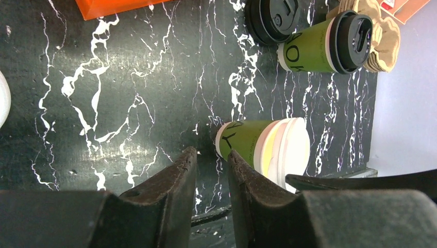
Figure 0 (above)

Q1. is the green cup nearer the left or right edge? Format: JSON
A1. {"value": "right"}

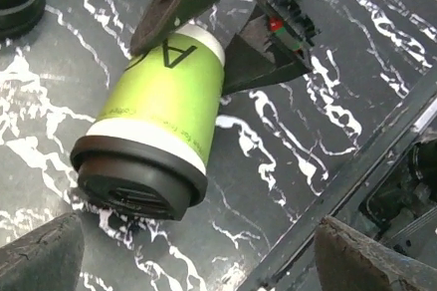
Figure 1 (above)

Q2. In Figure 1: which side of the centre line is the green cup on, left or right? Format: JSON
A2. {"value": "left"}

